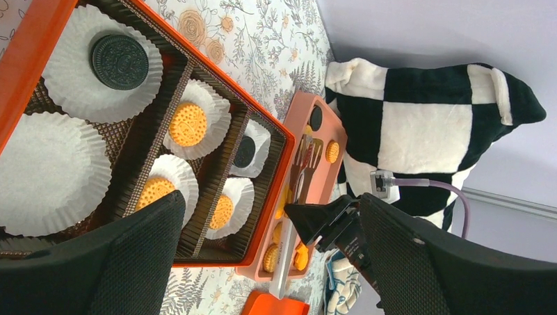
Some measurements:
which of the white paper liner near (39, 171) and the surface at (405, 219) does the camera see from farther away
the white paper liner near (39, 171)
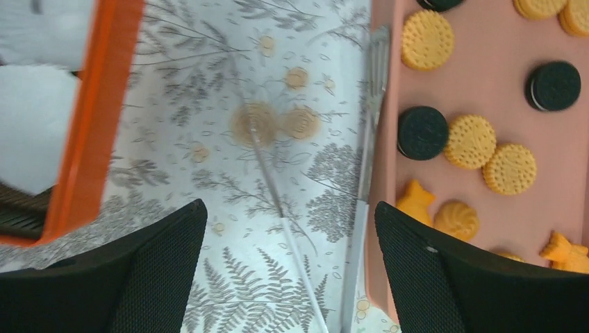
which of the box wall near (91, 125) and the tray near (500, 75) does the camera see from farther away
the tray
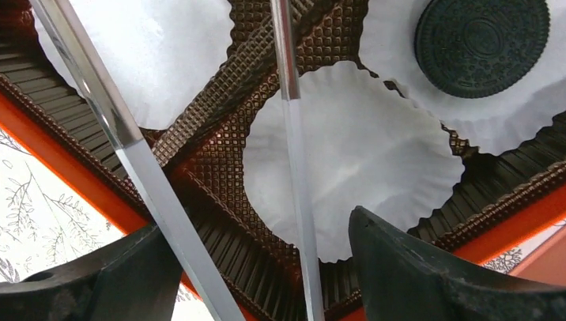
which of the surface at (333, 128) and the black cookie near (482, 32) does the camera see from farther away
the surface at (333, 128)
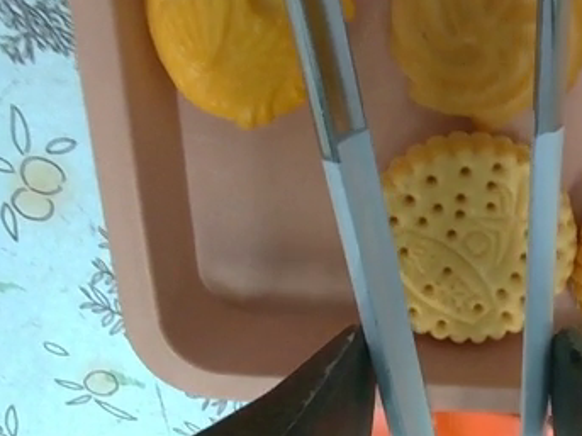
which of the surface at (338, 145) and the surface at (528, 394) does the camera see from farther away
the surface at (528, 394)
